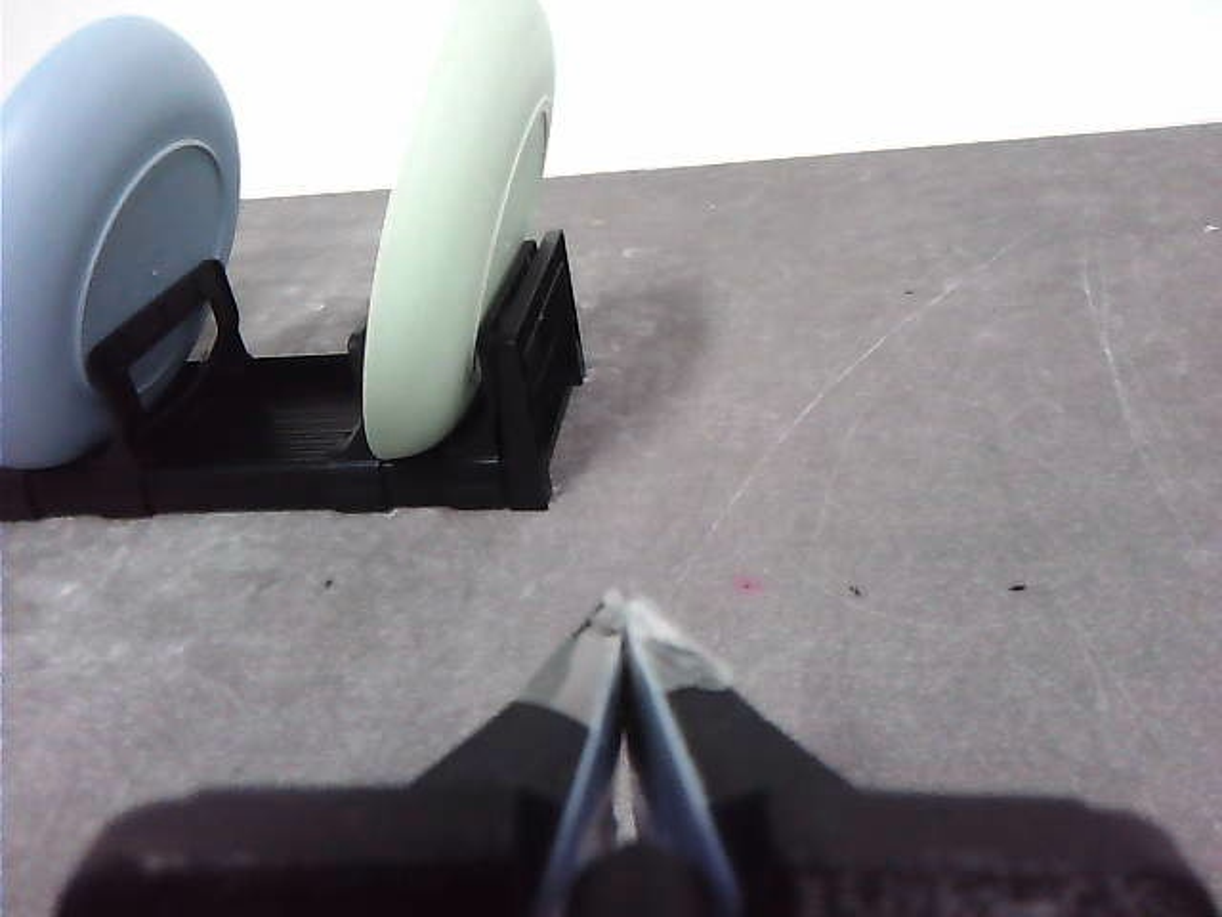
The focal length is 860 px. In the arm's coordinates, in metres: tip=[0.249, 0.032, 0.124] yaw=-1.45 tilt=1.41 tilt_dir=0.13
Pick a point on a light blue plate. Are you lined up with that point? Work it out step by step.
Light blue plate: at (104, 232)
Going straight down, the gripper lands: below the image
Gap right in the image ≈ -0.191 m
Gap up in the image ≈ 0.214 m
Image right, in the arm's axes = (cos(yaw), sin(yaw)) = (cos(-1.45), sin(-1.45)) = (0.121, -0.993)
Image up, in the arm's axes = (-sin(yaw), cos(yaw)) = (0.993, 0.121)
Move = gap right × image right + gap up × image up = -0.191 × (0.121, -0.993) + 0.214 × (0.993, 0.121) = (0.189, 0.216) m
Goal = tip + move = (0.249, 0.032) + (0.189, 0.216) = (0.438, 0.248) m
Distance to move = √(0.189² + 0.216²) = 0.287 m
Lined up (within 0.02 m)? 0.287 ≥ 0.02, so no
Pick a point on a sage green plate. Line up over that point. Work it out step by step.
Sage green plate: at (459, 232)
Going straight down, the gripper lands: below the image
Gap right in the image ≈ -0.051 m
Gap up in the image ≈ 0.167 m
Image right, in the arm's axes = (cos(yaw), sin(yaw)) = (cos(-1.45), sin(-1.45)) = (0.121, -0.993)
Image up, in the arm's axes = (-sin(yaw), cos(yaw)) = (0.993, 0.121)
Move = gap right × image right + gap up × image up = -0.051 × (0.121, -0.993) + 0.167 × (0.993, 0.121) = (0.160, 0.071) m
Goal = tip + move = (0.249, 0.032) + (0.160, 0.071) = (0.409, 0.103) m
Distance to move = √(0.160² + 0.071²) = 0.175 m
Lined up before moving (within 0.02 m)? 0.175 ≥ 0.02, so no
